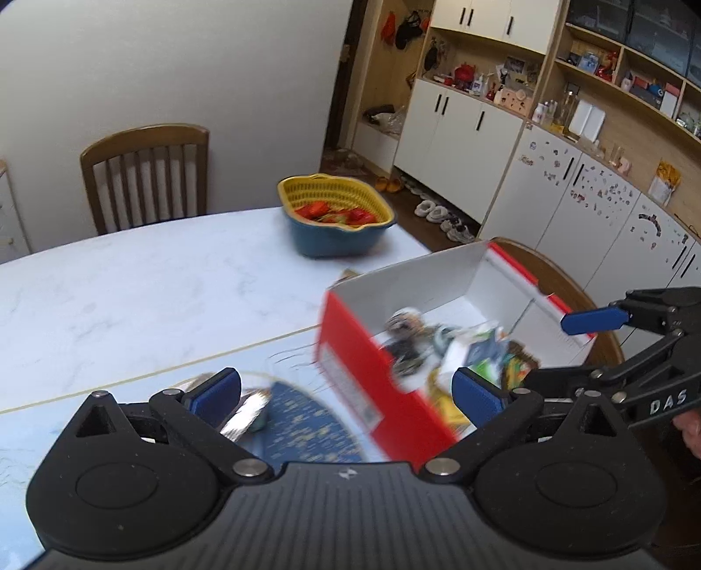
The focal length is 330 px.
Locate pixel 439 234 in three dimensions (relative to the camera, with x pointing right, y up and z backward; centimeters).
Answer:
(66.3, 41.6, -227.4)

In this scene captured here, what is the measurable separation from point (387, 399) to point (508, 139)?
2.068 meters

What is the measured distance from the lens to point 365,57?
8.102ft

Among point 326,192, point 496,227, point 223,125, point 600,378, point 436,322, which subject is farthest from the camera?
point 496,227

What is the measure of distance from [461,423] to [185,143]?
1099 mm

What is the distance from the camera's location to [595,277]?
58.74 inches

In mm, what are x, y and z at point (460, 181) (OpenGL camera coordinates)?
(813, 795, -2164)

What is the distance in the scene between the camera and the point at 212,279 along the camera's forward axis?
1.432ft

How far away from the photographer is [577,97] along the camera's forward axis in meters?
1.449

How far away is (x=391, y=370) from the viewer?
0.834 ft

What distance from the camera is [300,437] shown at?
0.300 meters

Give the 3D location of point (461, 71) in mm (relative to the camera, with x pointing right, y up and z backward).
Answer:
(920, 1777, -2093)

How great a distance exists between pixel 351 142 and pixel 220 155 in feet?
7.328

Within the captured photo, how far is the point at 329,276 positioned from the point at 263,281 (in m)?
0.099

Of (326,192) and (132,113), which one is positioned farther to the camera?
(132,113)

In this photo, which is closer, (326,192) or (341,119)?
(326,192)

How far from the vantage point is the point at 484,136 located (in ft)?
6.167

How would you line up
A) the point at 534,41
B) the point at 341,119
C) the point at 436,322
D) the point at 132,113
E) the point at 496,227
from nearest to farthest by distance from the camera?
the point at 436,322, the point at 132,113, the point at 534,41, the point at 496,227, the point at 341,119

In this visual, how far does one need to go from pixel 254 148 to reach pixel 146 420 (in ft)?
4.233

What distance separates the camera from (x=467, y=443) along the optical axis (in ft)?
0.220

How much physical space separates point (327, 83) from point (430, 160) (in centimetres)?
140.5

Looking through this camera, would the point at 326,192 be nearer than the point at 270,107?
Yes

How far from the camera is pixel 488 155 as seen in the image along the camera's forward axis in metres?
1.908
